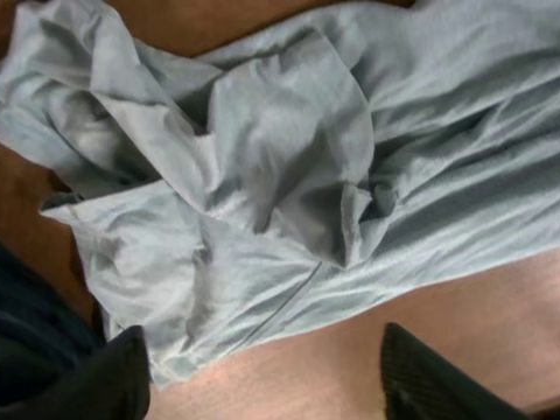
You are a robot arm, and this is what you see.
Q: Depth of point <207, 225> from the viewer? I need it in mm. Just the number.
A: 257
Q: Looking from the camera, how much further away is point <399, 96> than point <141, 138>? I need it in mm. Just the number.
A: 34
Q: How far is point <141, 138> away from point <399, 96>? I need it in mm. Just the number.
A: 152
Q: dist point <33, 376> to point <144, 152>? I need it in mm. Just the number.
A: 168
